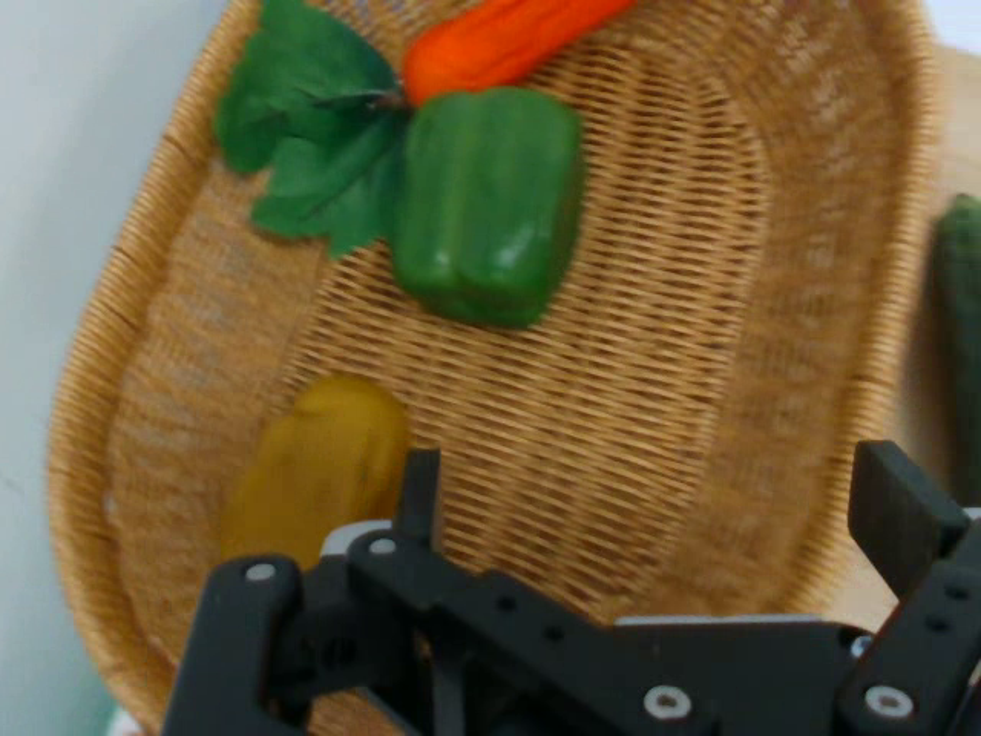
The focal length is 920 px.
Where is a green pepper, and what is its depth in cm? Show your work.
Position in the image: (495, 169)
Edge pixels: (472, 323), (507, 88)
Apparent span = sqrt((507 - 472)**2 + (323 - 88)**2) = 238 px
True span ~ 8.6 cm
Depth = focal length * true span / apparent span = 920 * 8.6 / 238 = 33.2 cm
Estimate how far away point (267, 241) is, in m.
0.38
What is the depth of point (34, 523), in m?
0.46
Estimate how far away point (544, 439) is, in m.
0.35
